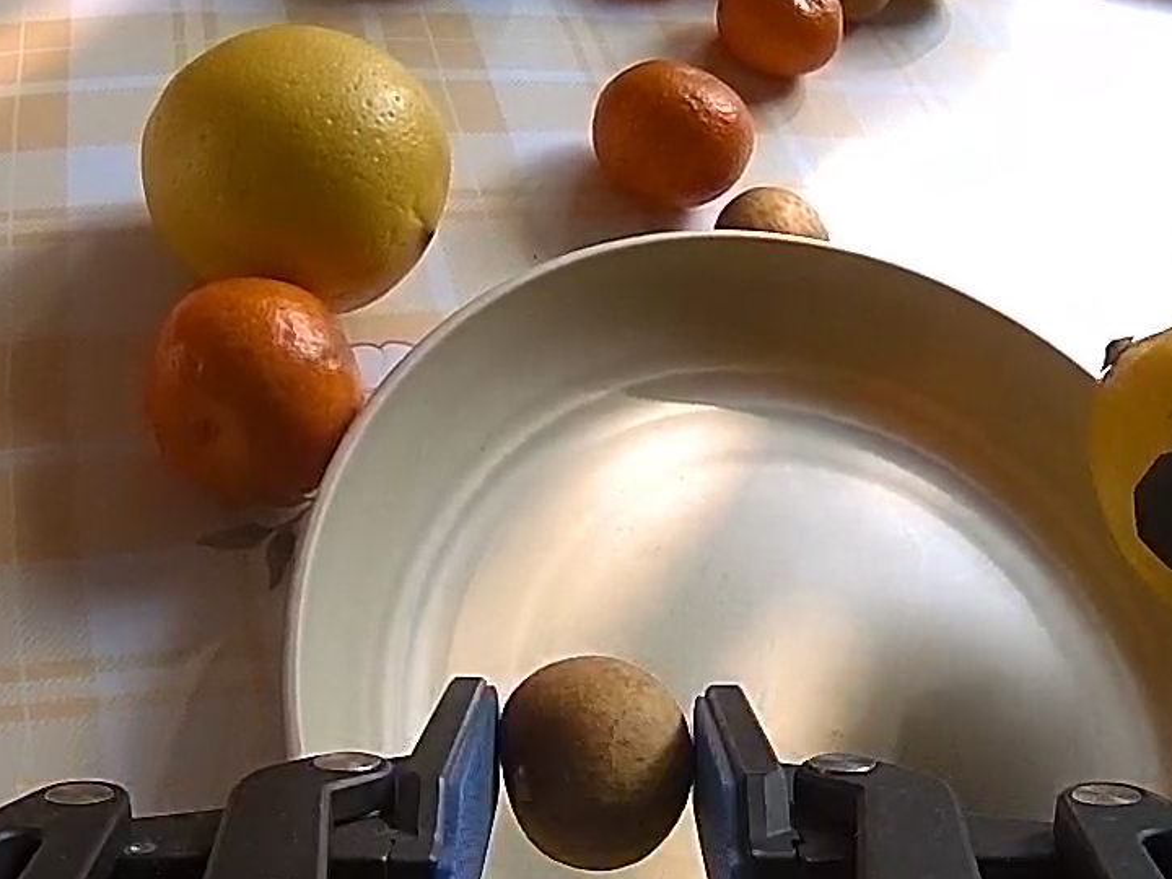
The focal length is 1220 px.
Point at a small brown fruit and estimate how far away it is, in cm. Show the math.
Position in the image: (596, 747)
Endpoints: (595, 656), (595, 870)
Size in the image = 870 - 656 = 214 px
Actual size: about 2.6 cm
Distance from the camera = focal length * actual size / size in the image = 1220 * 2.6 / 214 = 14.8 cm
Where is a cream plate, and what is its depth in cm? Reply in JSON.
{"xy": [787, 469], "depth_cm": 24.8}
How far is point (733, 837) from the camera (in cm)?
10.7
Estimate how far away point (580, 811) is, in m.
0.136
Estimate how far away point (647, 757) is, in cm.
13.8
